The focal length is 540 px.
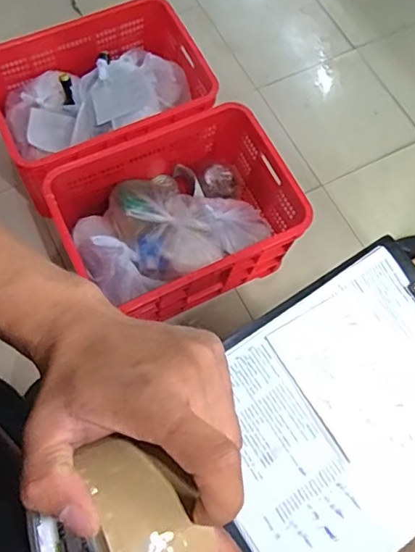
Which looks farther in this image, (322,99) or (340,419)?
(322,99)

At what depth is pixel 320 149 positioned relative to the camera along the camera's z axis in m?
1.706

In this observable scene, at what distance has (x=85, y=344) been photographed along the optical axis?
278 mm

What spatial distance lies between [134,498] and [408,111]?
1.787 m

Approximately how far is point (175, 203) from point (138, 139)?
18.2 cm

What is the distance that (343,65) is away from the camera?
1.794 meters

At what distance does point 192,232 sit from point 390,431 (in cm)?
79.5

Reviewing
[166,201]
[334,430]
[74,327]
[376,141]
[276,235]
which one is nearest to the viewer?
[74,327]

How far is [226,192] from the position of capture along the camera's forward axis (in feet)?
4.621

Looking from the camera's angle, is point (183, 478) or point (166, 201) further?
point (166, 201)

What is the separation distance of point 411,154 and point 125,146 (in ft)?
3.164

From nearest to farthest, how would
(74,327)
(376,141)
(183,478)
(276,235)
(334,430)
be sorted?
(183,478), (74,327), (334,430), (276,235), (376,141)

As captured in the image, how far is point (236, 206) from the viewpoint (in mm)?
1409

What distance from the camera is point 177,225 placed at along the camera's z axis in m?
1.262

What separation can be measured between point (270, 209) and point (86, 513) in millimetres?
1303

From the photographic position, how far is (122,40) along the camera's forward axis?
1.452m

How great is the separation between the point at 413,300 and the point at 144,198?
81.7 cm

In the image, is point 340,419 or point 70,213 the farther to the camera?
point 70,213

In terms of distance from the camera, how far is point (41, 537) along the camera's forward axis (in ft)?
0.952

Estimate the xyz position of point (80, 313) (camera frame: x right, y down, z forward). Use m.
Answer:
(-0.070, 0.019, 0.296)

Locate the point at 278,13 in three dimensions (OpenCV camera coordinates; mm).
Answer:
(251, -940, 1837)

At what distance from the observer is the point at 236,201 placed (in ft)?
4.646

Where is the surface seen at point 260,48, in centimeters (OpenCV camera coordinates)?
(18.1, -78.0, 177.1)
